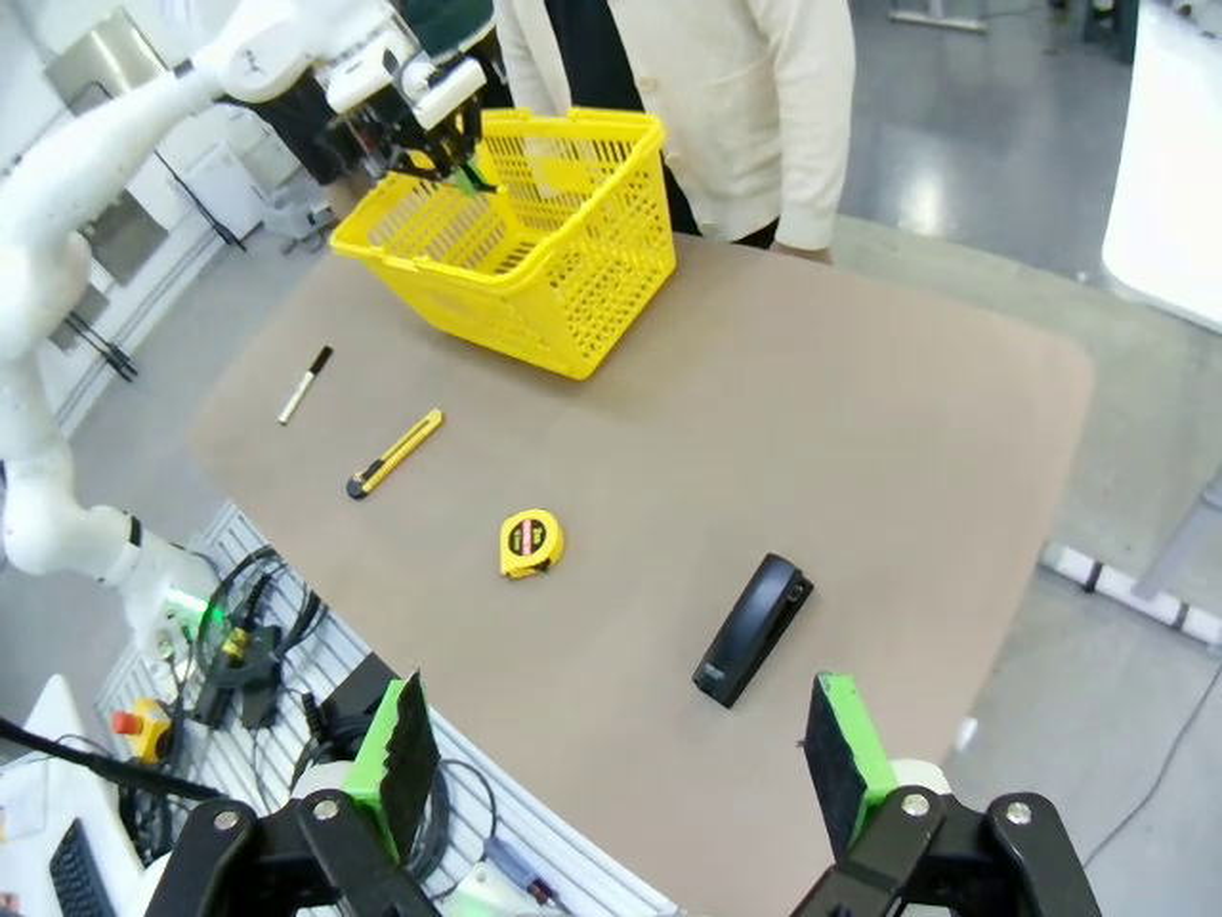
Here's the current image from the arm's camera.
Q1. If I want to set a napkin beside the yellow tape measure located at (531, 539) on the side facing the black stapler, which side of the yellow tape measure is that in the image, left or right?
A1. right

Q2. If every pixel's x is replaced by the image width minus x, which side of the yellow tape measure does the black stapler land on, right or left?
A2. left

